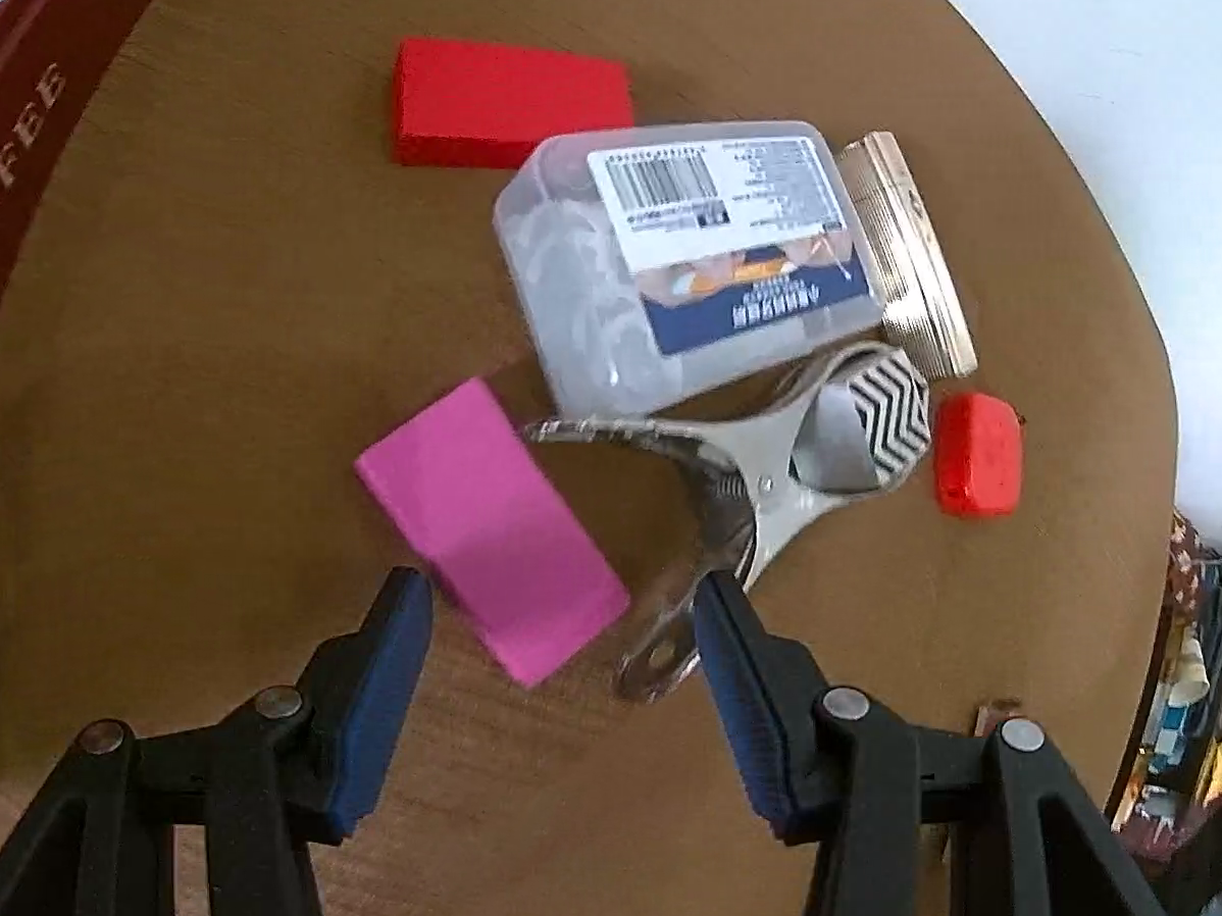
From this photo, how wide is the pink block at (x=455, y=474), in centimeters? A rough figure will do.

~3 centimeters.

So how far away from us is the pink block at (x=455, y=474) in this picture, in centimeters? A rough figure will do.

~12 centimeters.

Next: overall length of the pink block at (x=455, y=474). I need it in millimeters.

~57 millimeters.

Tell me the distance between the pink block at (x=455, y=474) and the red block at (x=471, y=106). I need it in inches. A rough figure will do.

~3 inches.

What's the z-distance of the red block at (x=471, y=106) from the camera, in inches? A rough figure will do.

~5 inches.

